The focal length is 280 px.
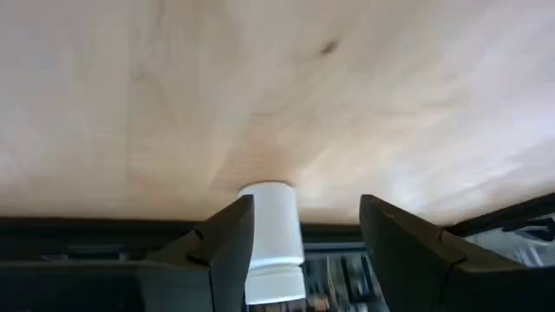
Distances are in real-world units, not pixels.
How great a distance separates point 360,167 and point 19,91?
6.88 inches

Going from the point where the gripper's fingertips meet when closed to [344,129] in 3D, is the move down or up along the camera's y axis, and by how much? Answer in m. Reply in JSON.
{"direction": "up", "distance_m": 0.032}

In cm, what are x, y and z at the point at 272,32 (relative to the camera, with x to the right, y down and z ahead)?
(-0.2, -3.7, 8.3)

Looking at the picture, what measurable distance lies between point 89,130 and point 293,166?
0.11 meters

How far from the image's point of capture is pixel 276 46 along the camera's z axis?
0.09 metres

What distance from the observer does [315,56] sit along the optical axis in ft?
0.31

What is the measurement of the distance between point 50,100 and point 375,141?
14.8cm

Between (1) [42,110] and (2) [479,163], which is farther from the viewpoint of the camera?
(2) [479,163]

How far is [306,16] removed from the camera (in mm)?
79

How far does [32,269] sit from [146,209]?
0.20 metres

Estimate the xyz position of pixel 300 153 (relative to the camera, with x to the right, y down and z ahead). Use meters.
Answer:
(0.012, -0.002, 0.160)

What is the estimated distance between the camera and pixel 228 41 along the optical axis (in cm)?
8.4

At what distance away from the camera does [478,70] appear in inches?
4.35

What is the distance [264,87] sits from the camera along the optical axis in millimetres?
105

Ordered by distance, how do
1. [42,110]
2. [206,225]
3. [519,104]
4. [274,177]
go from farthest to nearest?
[274,177] > [519,104] > [42,110] > [206,225]

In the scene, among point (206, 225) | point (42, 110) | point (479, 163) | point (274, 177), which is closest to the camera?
point (206, 225)

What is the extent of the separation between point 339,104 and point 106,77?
3.47 inches

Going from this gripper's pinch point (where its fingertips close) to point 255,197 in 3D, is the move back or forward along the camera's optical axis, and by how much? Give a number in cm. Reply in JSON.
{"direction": "forward", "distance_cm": 6.8}

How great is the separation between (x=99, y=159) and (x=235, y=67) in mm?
93

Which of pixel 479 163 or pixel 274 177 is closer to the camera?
pixel 274 177

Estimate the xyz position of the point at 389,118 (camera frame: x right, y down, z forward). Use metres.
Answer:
(0.054, -0.019, 0.136)

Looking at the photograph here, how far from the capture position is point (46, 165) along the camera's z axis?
0.14 m

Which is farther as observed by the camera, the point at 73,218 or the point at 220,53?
the point at 73,218

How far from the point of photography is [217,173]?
17.2 centimetres

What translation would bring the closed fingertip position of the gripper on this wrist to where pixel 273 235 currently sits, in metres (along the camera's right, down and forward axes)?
(-0.013, 0.027, 0.053)

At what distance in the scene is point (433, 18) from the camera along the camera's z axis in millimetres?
85

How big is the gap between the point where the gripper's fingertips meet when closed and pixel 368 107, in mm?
53
